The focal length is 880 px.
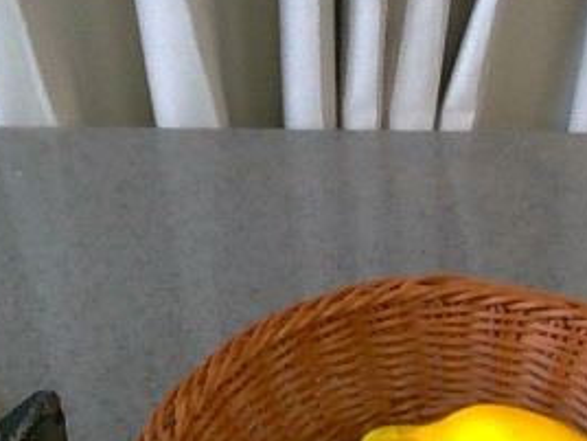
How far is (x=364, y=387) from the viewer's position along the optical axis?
1.271 feet

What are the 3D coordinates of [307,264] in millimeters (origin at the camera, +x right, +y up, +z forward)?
(9, -26, 528)

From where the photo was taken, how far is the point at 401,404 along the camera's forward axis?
15.36 inches

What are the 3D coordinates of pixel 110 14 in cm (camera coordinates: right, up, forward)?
(-13.9, 15.8, 68.1)

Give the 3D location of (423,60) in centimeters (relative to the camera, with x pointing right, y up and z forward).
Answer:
(9.4, 11.4, 62.0)

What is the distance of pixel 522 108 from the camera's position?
0.656 m

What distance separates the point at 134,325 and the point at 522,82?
13.43 inches

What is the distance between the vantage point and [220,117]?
2.240ft

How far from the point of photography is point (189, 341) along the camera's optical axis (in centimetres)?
47.2

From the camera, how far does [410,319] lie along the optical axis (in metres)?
0.385

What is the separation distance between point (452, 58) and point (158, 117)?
233 mm

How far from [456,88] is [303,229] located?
0.550ft

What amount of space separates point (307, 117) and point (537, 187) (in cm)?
18.2

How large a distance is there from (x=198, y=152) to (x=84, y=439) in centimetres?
28.8

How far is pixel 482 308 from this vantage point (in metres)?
0.379

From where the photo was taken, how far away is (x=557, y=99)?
65.3 cm

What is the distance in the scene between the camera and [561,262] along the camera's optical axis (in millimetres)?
516
